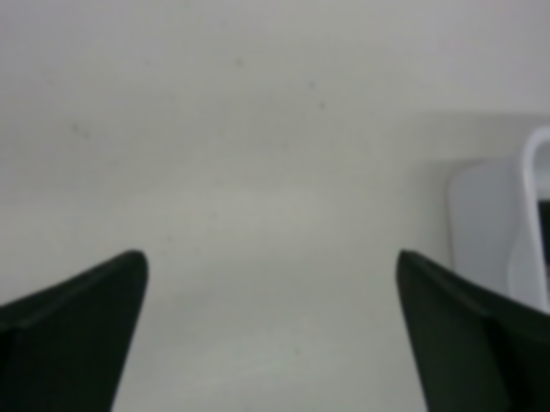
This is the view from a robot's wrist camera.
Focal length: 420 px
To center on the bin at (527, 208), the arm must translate right.
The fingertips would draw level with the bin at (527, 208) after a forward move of 0.18 meters.
